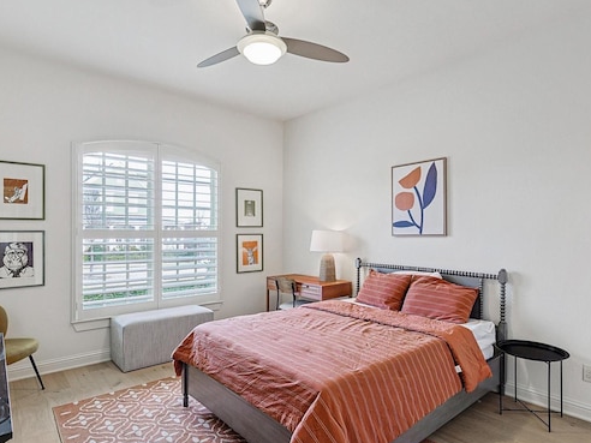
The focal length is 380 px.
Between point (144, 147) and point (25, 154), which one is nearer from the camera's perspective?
point (25, 154)

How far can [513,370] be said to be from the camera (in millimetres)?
3053

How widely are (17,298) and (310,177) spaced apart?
134 inches

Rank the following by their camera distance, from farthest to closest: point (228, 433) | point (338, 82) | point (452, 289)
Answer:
point (338, 82), point (452, 289), point (228, 433)

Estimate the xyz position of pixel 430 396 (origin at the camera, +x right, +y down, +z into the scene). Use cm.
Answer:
(81, 105, 221)

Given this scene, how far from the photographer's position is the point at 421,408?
2.13 meters

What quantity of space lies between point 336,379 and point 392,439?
1.48 feet

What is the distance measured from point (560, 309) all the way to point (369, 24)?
260 centimetres

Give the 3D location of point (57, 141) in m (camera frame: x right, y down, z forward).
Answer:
(-2.26, -0.76, 3.66)

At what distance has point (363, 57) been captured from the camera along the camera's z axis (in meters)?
3.43

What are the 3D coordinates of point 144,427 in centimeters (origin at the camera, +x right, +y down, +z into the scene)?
(-105, 144, 259)

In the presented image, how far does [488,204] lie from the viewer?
3.26m

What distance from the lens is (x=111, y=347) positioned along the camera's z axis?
3.91m

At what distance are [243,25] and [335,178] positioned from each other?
85.6 inches

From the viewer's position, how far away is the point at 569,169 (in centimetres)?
280

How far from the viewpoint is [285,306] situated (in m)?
4.59

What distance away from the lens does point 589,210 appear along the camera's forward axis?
8.86 ft

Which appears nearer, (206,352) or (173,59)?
(206,352)

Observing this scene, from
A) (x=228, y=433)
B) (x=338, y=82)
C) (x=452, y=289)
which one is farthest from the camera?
(x=338, y=82)

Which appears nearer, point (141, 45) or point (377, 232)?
point (141, 45)

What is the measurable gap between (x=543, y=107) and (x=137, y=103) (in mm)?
3832

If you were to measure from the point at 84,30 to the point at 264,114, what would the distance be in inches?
95.7

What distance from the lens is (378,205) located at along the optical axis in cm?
417
